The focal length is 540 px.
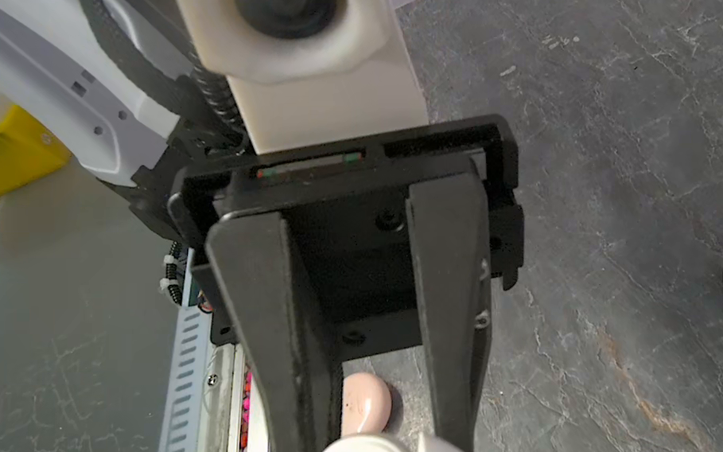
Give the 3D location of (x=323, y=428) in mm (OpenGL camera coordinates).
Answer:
(-9, -50, -143)

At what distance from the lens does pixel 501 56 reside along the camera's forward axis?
524 millimetres

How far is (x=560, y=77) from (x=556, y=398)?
27.6 cm

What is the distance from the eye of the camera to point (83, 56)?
0.307 meters

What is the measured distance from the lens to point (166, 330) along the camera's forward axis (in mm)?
562

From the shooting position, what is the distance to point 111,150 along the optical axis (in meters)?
0.409

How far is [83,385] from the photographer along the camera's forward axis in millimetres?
580

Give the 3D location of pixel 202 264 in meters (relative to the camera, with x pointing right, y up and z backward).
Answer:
(-0.040, -0.010, -0.154)

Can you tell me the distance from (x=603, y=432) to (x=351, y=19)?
29.9cm

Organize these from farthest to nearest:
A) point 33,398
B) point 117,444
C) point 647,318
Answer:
point 33,398 > point 117,444 > point 647,318

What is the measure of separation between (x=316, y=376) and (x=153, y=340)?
46.1cm

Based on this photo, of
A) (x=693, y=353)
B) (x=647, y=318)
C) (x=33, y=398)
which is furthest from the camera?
(x=33, y=398)

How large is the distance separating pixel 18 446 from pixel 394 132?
57.8 cm

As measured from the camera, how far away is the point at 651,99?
0.411 meters

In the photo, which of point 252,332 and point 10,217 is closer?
point 252,332

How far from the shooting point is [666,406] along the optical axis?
299 mm

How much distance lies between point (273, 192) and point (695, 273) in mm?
305

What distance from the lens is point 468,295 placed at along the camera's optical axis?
0.417 feet

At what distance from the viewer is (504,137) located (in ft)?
0.503

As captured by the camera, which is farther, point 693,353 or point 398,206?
point 693,353

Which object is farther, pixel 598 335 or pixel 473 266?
pixel 598 335

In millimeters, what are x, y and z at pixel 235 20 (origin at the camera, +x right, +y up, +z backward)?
(-22, 36, -111)

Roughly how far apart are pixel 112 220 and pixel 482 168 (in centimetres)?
62.7
